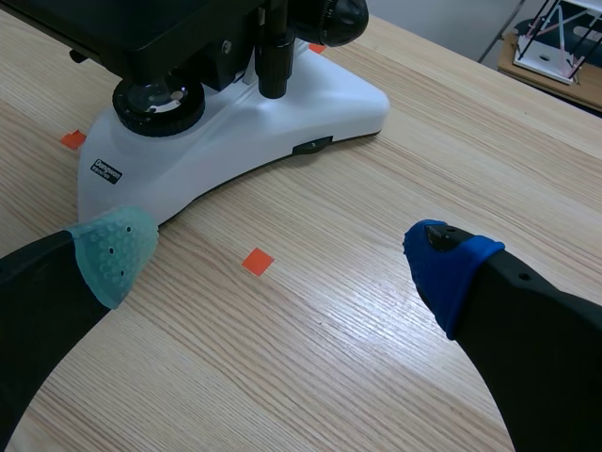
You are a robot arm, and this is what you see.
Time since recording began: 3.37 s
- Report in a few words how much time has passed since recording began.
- 3.37 seconds
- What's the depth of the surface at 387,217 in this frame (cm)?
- 33.8 cm
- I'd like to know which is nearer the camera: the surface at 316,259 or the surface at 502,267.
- the surface at 502,267
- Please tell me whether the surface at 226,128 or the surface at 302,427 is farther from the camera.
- the surface at 226,128
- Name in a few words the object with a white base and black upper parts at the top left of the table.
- A microscope
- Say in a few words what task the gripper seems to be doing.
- Handling or adjusting a microscope
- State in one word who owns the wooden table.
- Unknown
